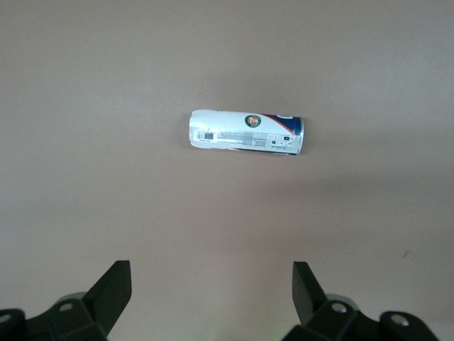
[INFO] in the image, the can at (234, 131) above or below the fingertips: above
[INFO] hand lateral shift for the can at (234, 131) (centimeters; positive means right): 1.9
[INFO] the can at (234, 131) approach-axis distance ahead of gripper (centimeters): 34.9
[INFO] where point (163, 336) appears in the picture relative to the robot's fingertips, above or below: below
